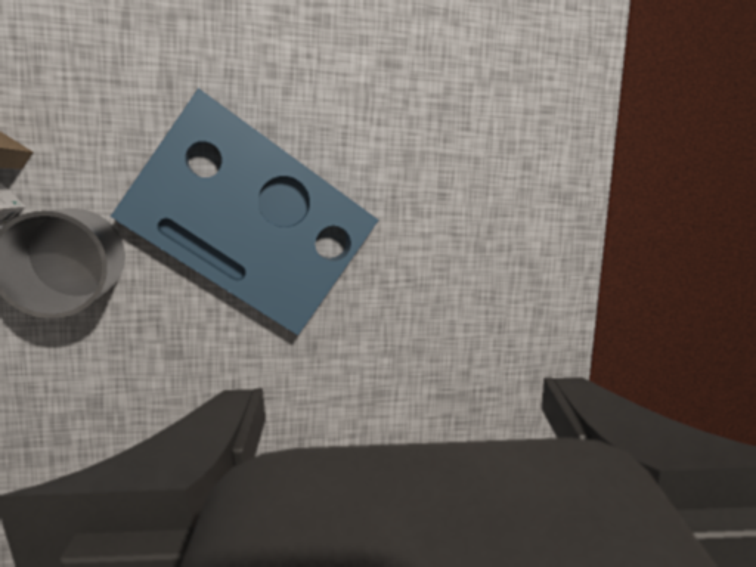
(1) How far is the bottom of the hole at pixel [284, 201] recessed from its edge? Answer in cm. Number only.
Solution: 1.4
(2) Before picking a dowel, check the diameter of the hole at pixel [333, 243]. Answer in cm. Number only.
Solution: 2.8
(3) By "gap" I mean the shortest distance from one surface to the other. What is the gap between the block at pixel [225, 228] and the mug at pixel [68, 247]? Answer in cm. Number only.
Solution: 0.8
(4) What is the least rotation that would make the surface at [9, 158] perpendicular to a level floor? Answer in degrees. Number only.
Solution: 0
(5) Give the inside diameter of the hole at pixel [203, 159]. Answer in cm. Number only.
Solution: 2.6
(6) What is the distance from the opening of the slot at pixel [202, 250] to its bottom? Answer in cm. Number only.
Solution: 1.5
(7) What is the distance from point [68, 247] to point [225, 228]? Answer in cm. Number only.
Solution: 11.9
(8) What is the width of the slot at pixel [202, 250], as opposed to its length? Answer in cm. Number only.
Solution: 1.3
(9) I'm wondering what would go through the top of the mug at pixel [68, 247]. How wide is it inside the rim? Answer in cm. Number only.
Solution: 6.5
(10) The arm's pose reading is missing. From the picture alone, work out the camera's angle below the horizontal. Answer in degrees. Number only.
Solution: 75
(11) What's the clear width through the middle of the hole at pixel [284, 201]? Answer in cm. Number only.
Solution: 4.0
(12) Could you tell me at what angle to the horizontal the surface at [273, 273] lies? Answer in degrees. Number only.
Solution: 0
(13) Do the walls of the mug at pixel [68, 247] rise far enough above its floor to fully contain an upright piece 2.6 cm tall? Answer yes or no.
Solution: yes
